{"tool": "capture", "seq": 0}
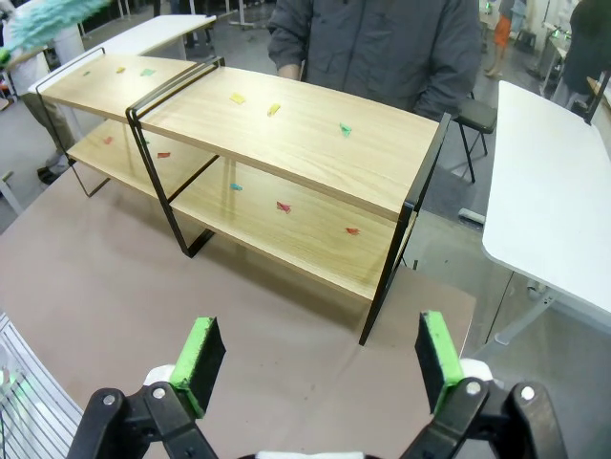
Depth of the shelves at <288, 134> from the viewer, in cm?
approximately 42.2 centimetres

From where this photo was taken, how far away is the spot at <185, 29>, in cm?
approximately 169.3 centimetres

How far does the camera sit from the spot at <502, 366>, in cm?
approximately 127.6 centimetres

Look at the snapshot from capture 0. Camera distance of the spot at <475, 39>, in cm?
approximately 58.6 centimetres

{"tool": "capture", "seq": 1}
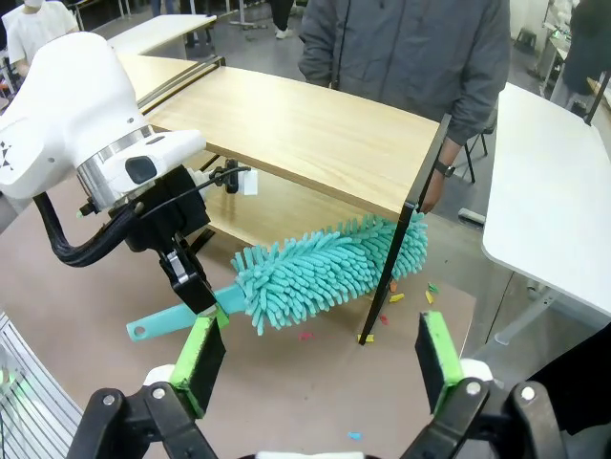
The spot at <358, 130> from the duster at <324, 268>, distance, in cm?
approximately 18.2 centimetres

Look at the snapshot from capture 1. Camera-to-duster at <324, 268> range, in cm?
approximately 41.7 centimetres

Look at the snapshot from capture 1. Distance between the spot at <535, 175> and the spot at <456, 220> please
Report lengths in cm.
approximately 94.9 centimetres

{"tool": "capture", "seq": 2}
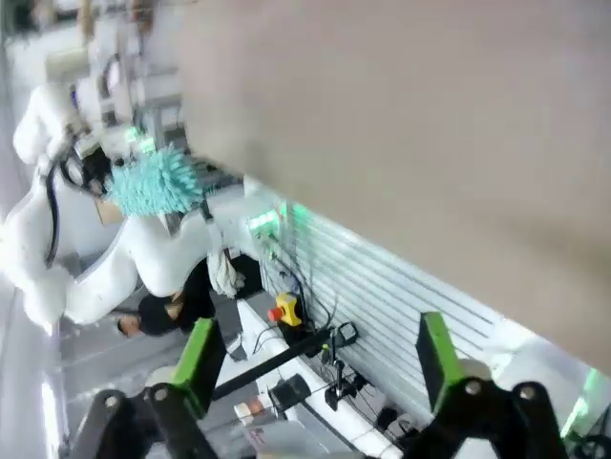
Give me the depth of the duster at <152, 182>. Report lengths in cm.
approximately 53.5 centimetres

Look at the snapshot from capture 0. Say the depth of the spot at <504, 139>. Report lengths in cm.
approximately 105.4 centimetres

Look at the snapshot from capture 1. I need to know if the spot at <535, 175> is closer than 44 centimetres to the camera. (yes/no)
no

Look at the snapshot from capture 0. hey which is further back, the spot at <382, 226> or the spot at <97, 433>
the spot at <382, 226>

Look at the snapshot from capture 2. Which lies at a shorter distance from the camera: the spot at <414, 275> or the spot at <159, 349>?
the spot at <414, 275>

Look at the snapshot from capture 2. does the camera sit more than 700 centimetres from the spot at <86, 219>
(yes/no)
no

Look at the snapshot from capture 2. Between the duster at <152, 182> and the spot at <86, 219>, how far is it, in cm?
approximately 406.9 centimetres

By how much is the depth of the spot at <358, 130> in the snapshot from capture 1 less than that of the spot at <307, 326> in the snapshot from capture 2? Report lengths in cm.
59.3 centimetres

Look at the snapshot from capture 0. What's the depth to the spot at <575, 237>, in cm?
approximately 77.2 centimetres

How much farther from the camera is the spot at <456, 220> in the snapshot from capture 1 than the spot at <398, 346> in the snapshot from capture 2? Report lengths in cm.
118.3 centimetres

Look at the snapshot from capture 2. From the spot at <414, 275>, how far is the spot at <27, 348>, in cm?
approximately 362.8 centimetres

